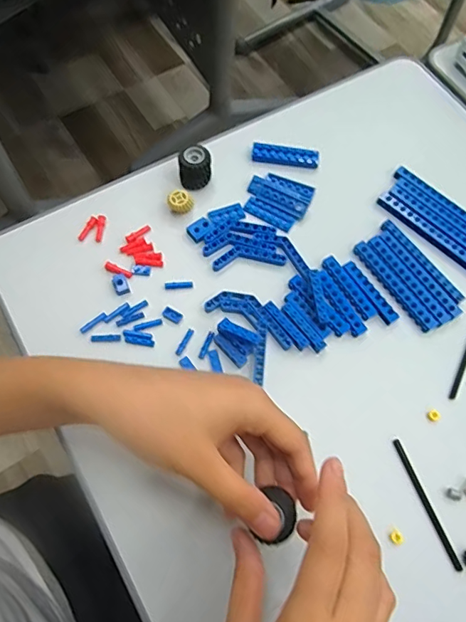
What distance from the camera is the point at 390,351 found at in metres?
0.393

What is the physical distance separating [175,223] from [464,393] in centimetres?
27.9

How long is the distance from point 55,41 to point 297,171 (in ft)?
3.450

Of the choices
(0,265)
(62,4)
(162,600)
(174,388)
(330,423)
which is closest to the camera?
(174,388)

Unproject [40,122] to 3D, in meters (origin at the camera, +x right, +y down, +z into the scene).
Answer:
(-0.531, -0.518, 1.317)

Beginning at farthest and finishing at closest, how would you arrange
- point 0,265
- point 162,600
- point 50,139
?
point 50,139
point 0,265
point 162,600

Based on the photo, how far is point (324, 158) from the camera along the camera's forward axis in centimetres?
46.3

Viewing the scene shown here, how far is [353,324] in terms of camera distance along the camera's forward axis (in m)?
0.398

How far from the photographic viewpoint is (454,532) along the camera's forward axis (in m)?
0.340

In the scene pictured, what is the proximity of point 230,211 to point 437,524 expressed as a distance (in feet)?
0.978

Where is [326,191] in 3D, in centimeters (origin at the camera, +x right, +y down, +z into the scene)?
(8.7, -11.2, 45.0)

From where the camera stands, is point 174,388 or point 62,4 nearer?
point 174,388

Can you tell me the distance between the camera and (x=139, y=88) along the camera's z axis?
1346mm

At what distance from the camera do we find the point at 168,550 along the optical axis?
1.079ft

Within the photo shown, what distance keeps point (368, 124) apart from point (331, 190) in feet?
0.278

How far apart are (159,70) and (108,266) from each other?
1124 mm

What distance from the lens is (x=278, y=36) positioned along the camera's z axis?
1.435 meters

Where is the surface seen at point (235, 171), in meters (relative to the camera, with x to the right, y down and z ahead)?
(0.002, -0.132, 0.456)

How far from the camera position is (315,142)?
469mm

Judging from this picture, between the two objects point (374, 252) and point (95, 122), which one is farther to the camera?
point (95, 122)

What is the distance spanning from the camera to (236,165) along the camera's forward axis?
45.8 cm

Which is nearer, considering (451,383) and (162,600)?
(162,600)
